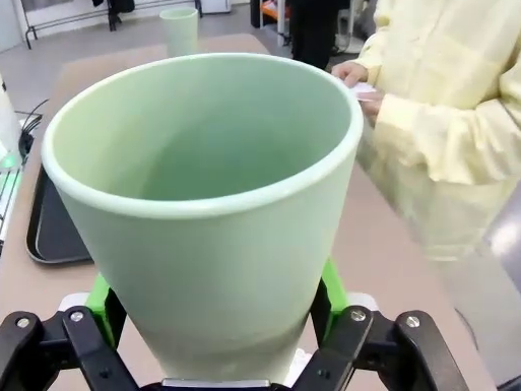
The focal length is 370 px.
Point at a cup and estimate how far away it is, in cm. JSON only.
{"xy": [180, 20], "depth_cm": 76.7}
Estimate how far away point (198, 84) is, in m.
0.12
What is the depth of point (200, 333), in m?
0.09
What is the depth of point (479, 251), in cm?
132.8
